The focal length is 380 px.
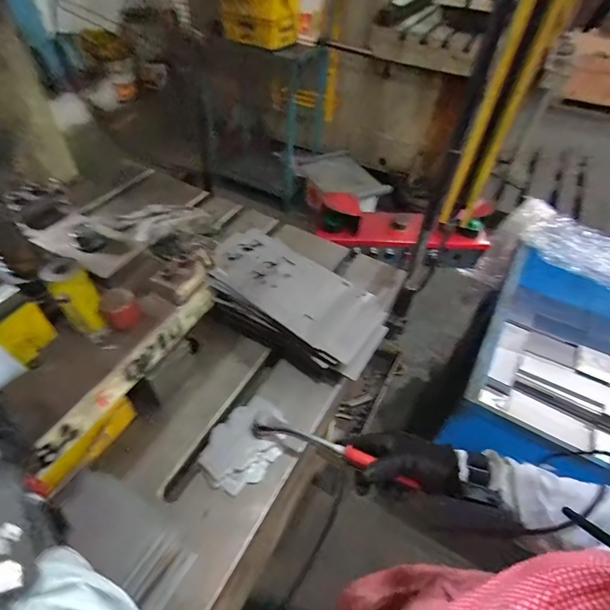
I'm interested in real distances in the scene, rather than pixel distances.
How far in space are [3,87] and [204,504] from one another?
0.844 m

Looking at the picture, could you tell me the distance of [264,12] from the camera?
6.357ft

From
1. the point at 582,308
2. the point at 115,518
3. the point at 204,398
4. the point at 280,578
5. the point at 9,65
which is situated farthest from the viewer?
the point at 582,308

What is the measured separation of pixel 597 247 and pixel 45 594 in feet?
5.703

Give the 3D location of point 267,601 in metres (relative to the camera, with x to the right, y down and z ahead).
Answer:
(-0.109, 0.851, 1.093)

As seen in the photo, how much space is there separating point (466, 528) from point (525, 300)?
1359 millimetres

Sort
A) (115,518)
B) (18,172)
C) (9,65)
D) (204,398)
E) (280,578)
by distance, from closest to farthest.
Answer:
1. (115,518)
2. (204,398)
3. (9,65)
4. (18,172)
5. (280,578)

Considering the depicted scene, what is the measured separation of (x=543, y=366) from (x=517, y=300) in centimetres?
28.9

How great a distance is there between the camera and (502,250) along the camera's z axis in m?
1.422

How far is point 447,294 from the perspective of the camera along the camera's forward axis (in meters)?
1.596

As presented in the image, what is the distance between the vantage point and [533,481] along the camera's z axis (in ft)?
1.339

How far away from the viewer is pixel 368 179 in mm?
2715

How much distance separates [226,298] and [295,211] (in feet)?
7.267

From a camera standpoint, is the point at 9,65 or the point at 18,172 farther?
the point at 18,172

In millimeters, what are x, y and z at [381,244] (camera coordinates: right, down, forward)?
(257, -205, 1269)

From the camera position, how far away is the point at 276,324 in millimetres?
595

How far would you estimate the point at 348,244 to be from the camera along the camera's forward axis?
127.4 cm

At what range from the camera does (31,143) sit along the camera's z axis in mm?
791

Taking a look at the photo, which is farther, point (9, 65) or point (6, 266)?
point (9, 65)

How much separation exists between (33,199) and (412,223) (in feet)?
3.445

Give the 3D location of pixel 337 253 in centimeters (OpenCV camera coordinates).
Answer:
(7.0, -11.3, 82.5)

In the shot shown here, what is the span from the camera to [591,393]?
4.258 ft
